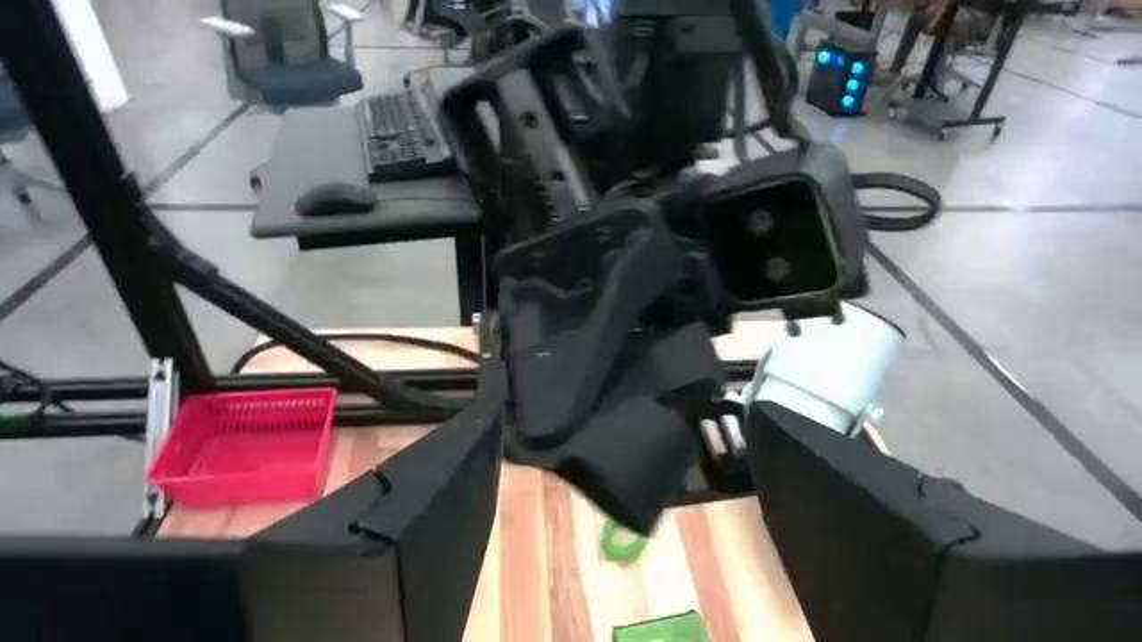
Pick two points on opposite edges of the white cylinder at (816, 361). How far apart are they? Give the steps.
True span: about 10.0 cm
Edge pixels: (779, 343), (876, 391)
Apparent span = sqrt((876 - 779)^2 + (391 - 343)^2) = 108 px
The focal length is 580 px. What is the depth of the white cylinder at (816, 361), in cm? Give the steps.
Distance = focal length * true span / apparent span = 580 * 10.0 / 108 = 53.7 cm
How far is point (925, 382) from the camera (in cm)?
206.3
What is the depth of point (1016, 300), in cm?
254.1
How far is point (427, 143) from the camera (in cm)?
110.6
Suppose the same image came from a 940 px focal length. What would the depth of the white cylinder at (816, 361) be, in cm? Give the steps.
Distance = focal length * true span / apparent span = 940 * 10.0 / 108 = 87.0 cm
